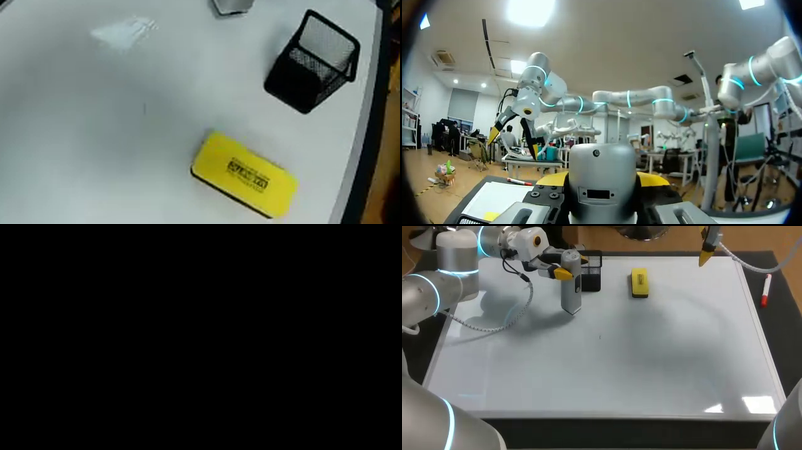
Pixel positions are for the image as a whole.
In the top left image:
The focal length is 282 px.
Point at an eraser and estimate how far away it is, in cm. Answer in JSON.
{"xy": [244, 174], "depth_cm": 28.5}
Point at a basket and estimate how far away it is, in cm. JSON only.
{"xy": [313, 59], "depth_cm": 26.8}
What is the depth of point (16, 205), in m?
0.243
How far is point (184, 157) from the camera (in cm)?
30.2
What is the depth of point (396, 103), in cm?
153.7
